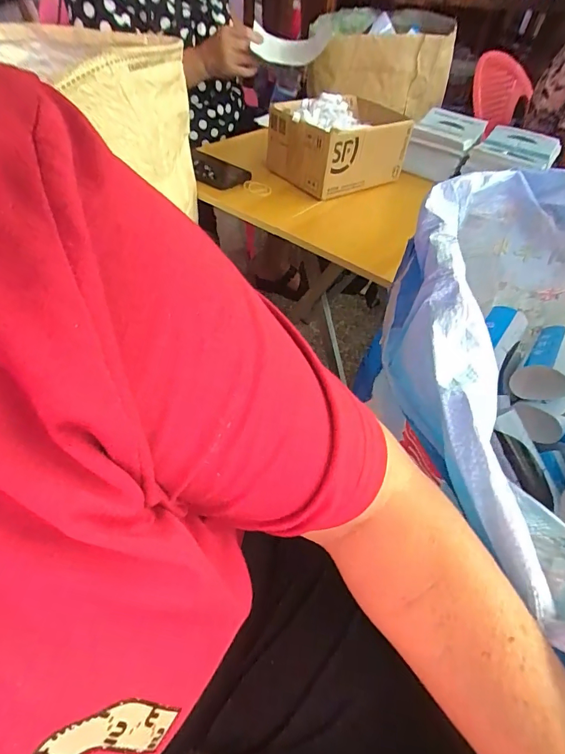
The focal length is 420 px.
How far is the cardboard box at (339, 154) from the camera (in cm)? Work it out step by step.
Endpoints: (267, 146), (407, 146)
Real span ≈ 23.8 cm
Span in pixels = 407 - 267 = 140 px
Depth = focal length · real span / span in pixels = 420 · 23.8 / 140 = 71.4 cm
